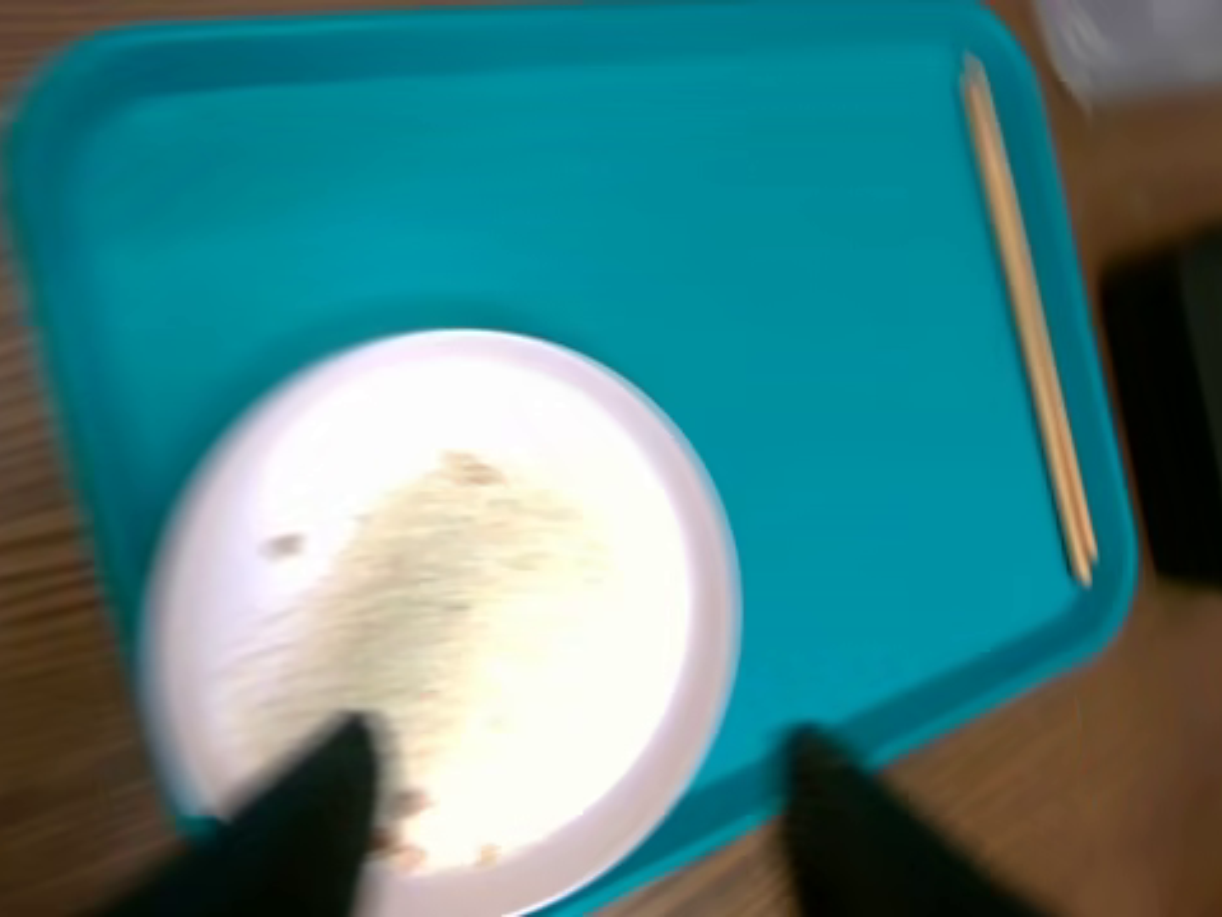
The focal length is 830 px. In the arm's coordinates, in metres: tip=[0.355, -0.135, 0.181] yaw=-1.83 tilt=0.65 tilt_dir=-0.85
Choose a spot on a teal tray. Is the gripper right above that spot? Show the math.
Teal tray: pixel (660, 187)
Going straight down, the gripper lands at: (358, 605)
Offset right in the picture ≈ 0.108 m
Offset up in the picture ≈ 0.154 m
Picture right, in the arm's axes = (cos(yaw), sin(yaw)) = (cos(-1.83), sin(-1.83)) = (-0.256, -0.967)
Picture up, in the arm's axes = (-sin(yaw), cos(yaw)) = (0.967, -0.256)
Move = offset right × picture right + offset up × picture up = 0.108 × (-0.256, -0.967) + 0.154 × (0.967, -0.256) = (0.121, -0.144) m
Goal = tip + move = (0.355, -0.135) + (0.121, -0.144) = (0.476, -0.279) m
Distance to move = √(0.121² + (-0.144)²) = 0.188 m
Lined up (within 0.02 m)? 0.188 ≥ 0.02, so no
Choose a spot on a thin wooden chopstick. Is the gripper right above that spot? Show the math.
Thin wooden chopstick: pixel (976, 87)
Going straight down, the gripper lands at: (358, 605)
Offset right in the picture ≈ 0.271 m
Offset up in the picture ≈ 0.228 m
Picture right, in the arm's axes = (cos(yaw), sin(yaw)) = (cos(-1.83), sin(-1.83)) = (-0.256, -0.967)
Picture up, in the arm's axes = (-sin(yaw), cos(yaw)) = (0.967, -0.256)
Move = offset right × picture right + offset up × picture up = 0.271 × (-0.256, -0.967) + 0.228 × (0.967, -0.256) = (0.151, -0.320) m
Goal = tip + move = (0.355, -0.135) + (0.151, -0.320) = (0.506, -0.455) m
Distance to move = √(0.151² + (-0.320)²) = 0.354 m
Lined up (within 0.02 m)? 0.354 ≥ 0.02, so no
